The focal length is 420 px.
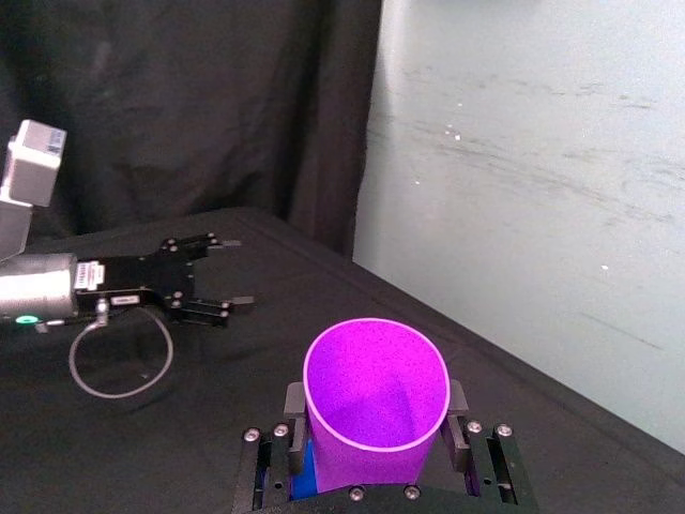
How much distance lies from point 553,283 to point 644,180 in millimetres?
212

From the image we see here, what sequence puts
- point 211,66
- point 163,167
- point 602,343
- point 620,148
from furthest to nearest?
point 163,167
point 211,66
point 602,343
point 620,148

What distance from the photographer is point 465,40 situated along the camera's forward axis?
2.421 feet

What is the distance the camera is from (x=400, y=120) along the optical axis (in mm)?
897

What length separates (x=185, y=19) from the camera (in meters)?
0.693

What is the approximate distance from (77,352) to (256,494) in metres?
0.422

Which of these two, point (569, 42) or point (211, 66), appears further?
point (211, 66)

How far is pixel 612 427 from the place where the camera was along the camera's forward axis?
415 millimetres

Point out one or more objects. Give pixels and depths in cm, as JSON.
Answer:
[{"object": "purple cup", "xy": [375, 402], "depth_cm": 19.7}]

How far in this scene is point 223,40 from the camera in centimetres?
71.8

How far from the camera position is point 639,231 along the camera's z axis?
598mm

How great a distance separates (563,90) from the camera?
632 millimetres

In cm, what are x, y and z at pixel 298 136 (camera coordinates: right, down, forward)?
(-10.0, -26.2, 86.7)

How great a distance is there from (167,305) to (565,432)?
393 millimetres

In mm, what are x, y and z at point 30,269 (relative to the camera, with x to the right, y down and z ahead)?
(-255, 4, 336)

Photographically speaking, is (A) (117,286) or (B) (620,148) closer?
(A) (117,286)

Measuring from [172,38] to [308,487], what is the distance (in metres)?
0.725

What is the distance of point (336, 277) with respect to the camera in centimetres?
65.0
